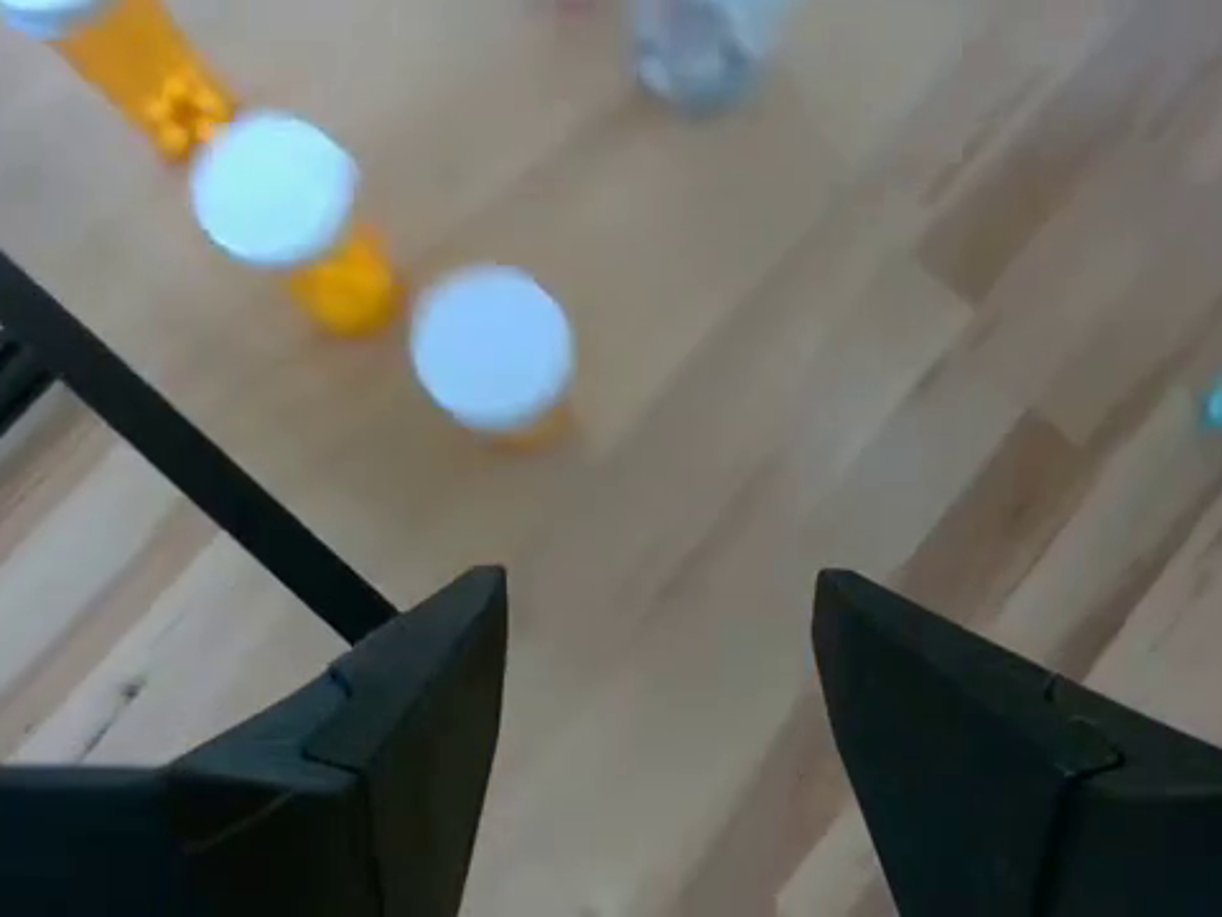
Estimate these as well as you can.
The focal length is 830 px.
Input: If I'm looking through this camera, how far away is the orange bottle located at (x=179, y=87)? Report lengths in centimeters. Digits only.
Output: 18.5
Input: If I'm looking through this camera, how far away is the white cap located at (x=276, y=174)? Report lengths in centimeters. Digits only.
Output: 14.2
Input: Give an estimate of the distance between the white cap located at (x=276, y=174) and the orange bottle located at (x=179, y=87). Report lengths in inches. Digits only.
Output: 2.7
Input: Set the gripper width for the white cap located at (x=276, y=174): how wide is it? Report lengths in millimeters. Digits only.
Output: 27
